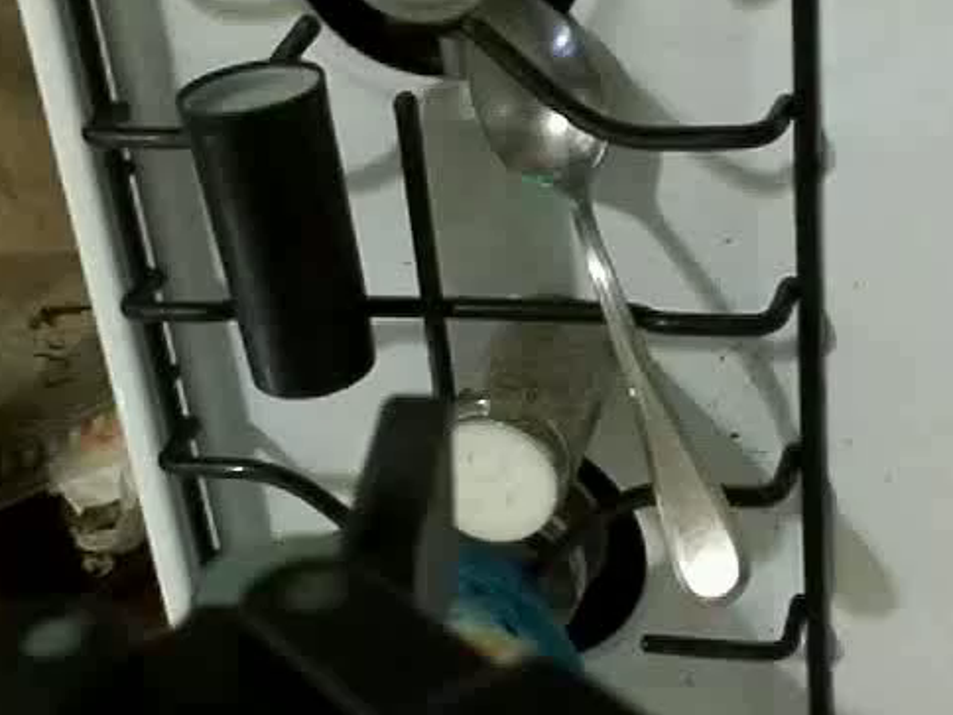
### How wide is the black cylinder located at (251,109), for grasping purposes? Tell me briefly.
Probably around 37 millimeters.

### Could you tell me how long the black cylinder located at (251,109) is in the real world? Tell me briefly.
98 millimeters, roughly.

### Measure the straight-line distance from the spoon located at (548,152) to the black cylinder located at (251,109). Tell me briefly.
95 millimeters or so.

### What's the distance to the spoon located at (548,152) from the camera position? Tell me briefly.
437 millimeters, roughly.

